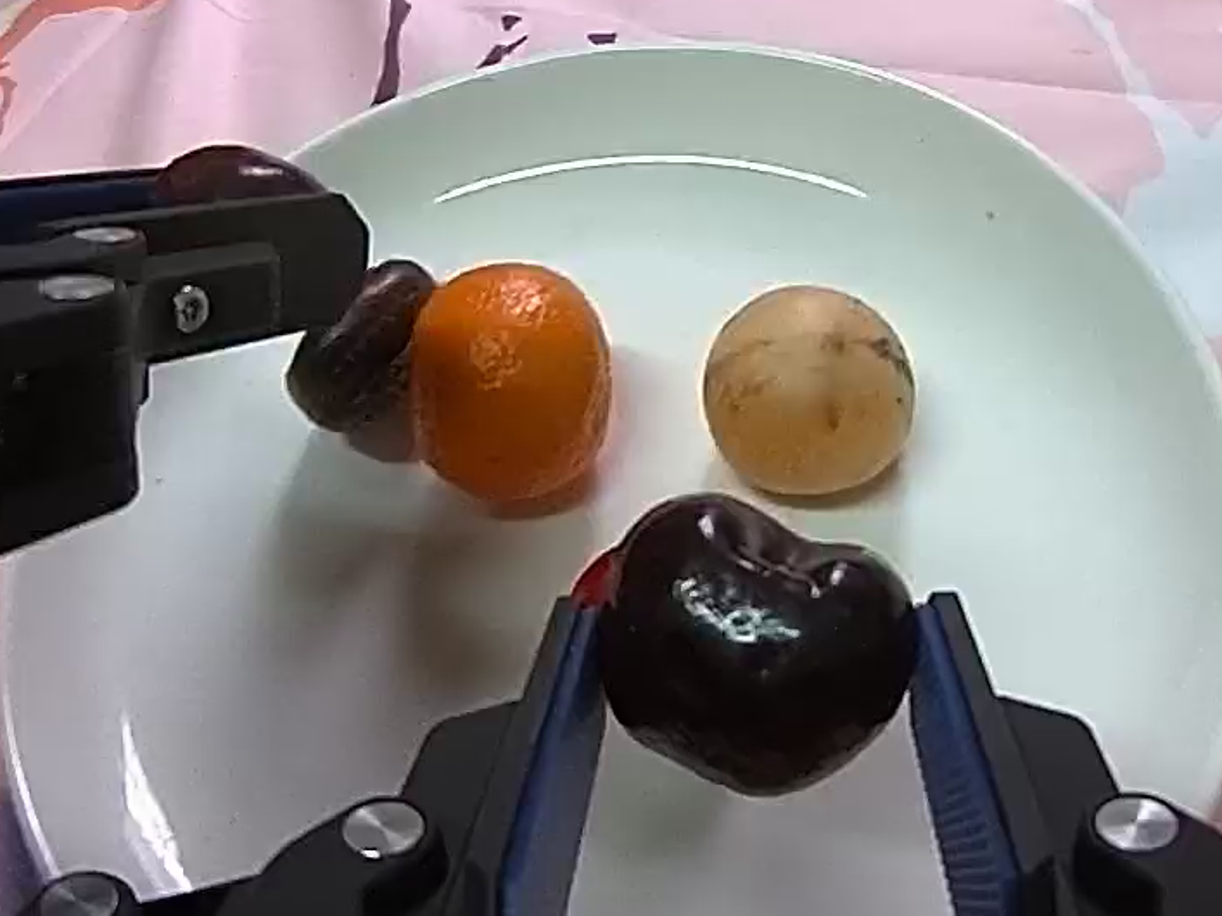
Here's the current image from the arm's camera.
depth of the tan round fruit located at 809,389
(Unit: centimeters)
19.7 cm

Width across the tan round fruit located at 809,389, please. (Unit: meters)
0.041 m

